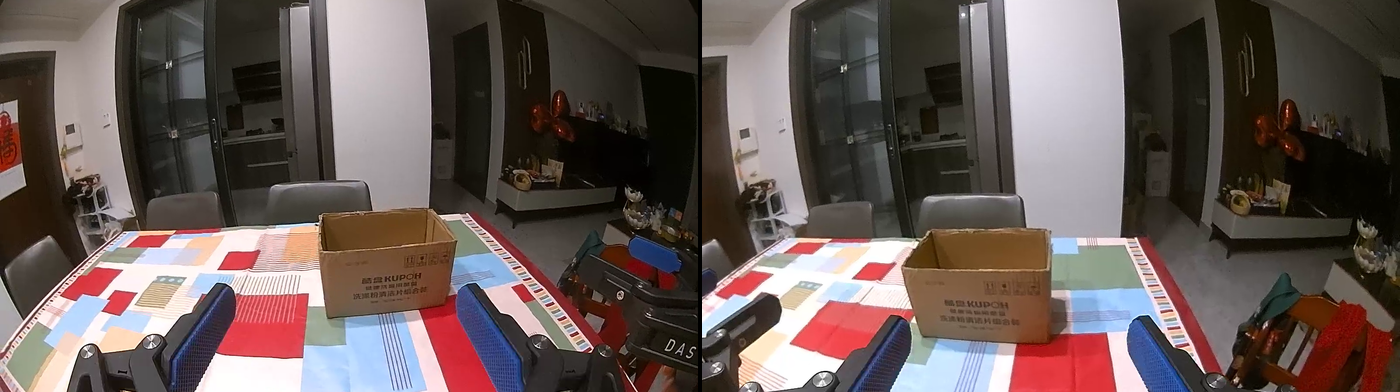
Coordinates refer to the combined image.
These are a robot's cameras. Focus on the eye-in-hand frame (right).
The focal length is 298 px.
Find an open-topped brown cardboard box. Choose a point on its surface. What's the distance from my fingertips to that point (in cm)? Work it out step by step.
Where the fingertips would meet: pixel (1022, 314), depth ≈ 12.9 cm
Open-topped brown cardboard box: pixel (981, 301), depth ≈ 44.2 cm
Ahead = object depth − fingertip depth = 44.2 − 12.9 = 31.3 cm
Right of the fingertips ≈ -5.8 cm
Down from the fingertips ≈ 6.8 cm
Straight-line distance = √(ahead² + right² + down²) = √(31.3² + (-5.8)² + 6.8²) = 32.6 cm
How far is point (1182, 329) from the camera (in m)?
0.462
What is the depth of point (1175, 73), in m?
2.748
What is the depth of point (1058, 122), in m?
1.438
